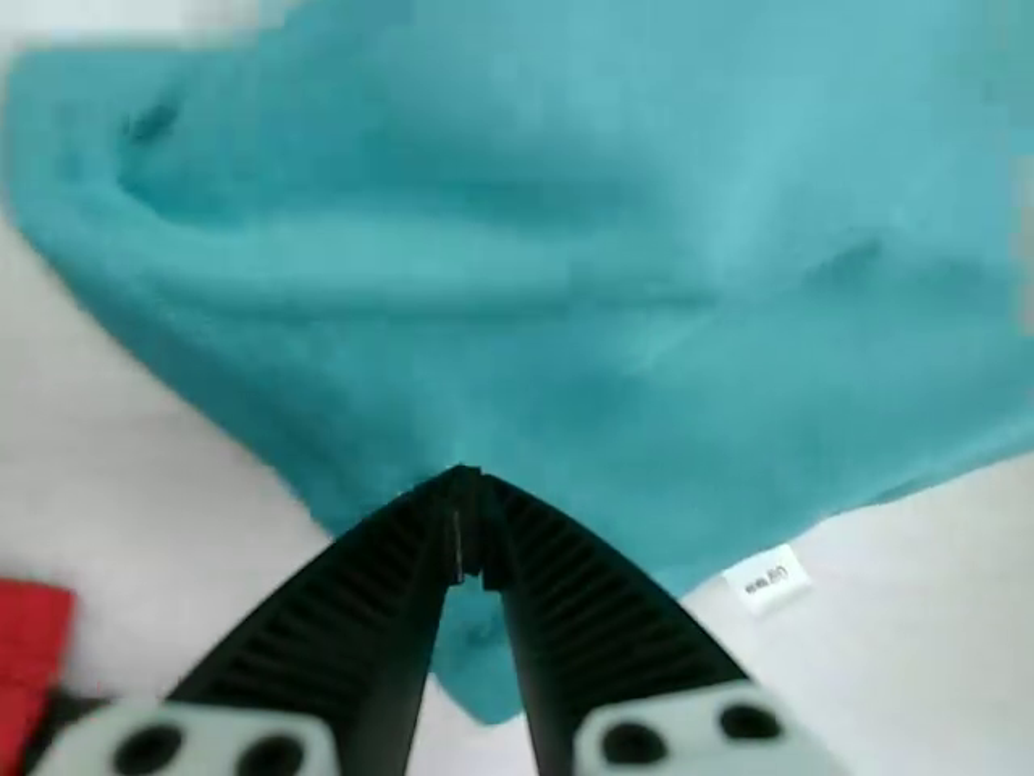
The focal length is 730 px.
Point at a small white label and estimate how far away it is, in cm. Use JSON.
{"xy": [768, 577], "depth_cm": 16.7}
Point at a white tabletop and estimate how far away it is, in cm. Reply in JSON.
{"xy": [128, 471], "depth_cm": 15.2}
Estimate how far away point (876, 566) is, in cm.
16.6
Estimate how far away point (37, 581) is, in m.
0.16
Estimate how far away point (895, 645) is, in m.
0.18
